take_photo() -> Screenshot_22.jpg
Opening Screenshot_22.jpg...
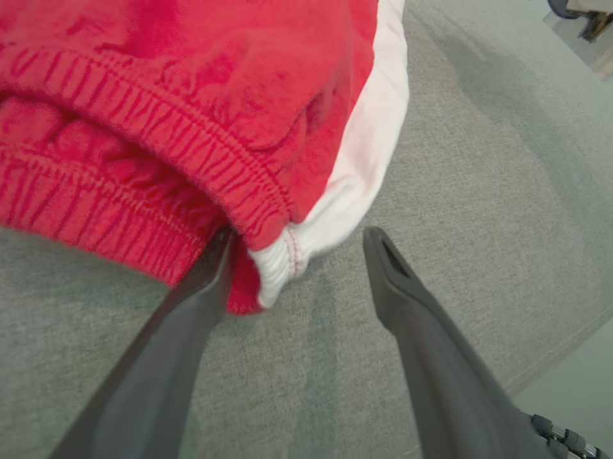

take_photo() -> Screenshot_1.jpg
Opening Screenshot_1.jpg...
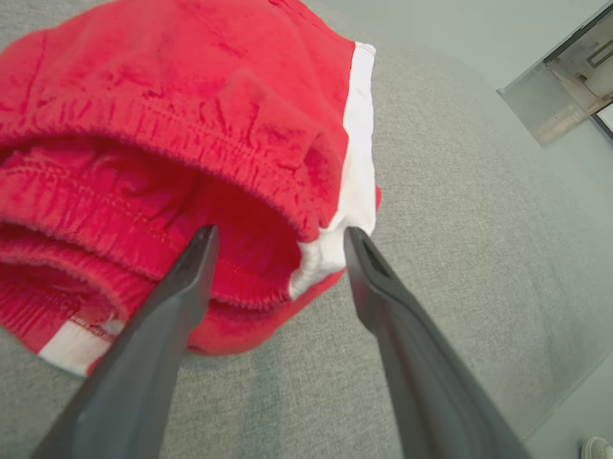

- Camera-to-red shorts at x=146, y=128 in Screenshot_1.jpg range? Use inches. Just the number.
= 3.0
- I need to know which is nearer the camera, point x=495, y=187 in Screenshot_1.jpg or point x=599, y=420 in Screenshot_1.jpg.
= point x=495, y=187 in Screenshot_1.jpg
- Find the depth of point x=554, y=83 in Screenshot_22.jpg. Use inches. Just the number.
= 13.1
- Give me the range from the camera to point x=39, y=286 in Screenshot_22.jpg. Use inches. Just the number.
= 3.5
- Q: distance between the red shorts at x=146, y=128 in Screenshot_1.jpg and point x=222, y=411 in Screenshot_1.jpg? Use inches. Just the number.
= 4.1
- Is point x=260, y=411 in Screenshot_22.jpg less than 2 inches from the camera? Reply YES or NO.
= NO
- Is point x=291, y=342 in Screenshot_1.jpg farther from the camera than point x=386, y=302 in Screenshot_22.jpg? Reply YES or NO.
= YES
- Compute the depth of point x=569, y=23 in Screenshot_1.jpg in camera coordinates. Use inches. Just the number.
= 37.0
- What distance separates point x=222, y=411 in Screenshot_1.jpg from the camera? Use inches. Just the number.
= 4.6
